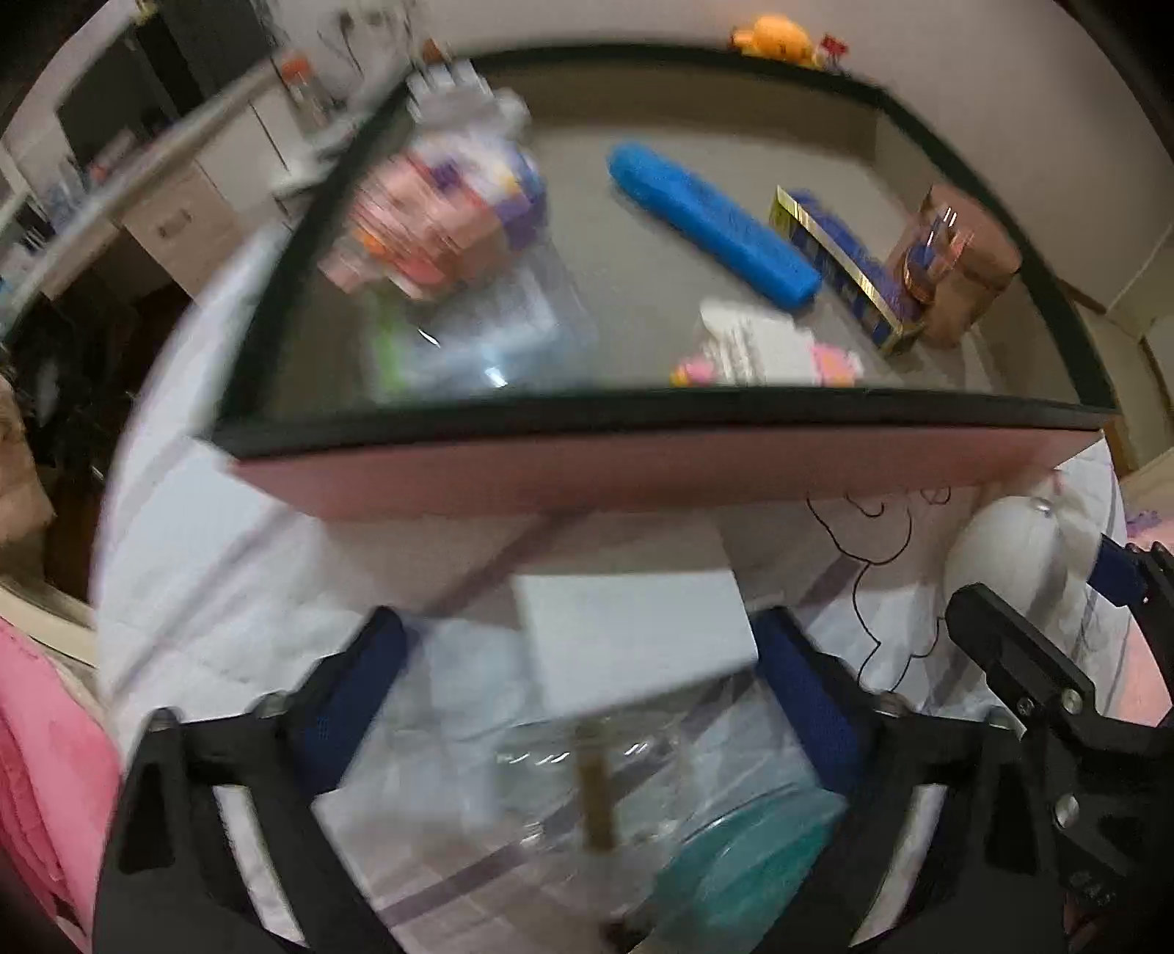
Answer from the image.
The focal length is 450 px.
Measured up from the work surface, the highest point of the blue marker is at 18mm.
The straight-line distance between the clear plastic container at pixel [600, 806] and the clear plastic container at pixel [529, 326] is 117mm.
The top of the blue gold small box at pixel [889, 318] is 17mm above the work surface.
